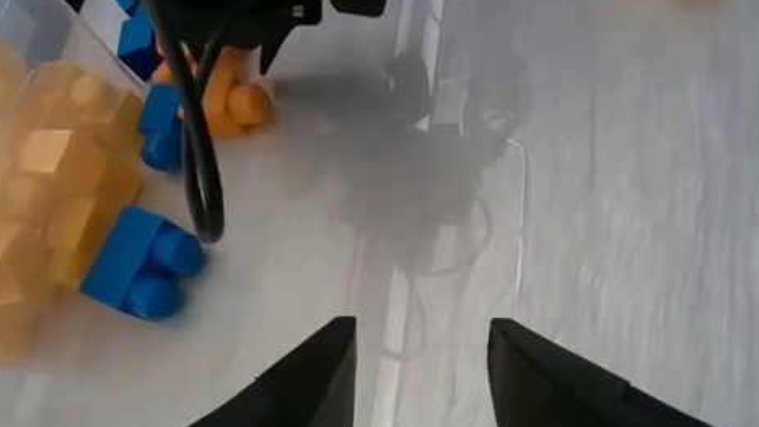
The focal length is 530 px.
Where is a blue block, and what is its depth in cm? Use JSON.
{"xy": [152, 255], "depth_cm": 32.4}
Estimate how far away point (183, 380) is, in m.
0.318
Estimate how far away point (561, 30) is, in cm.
31.8
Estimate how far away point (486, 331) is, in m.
0.269
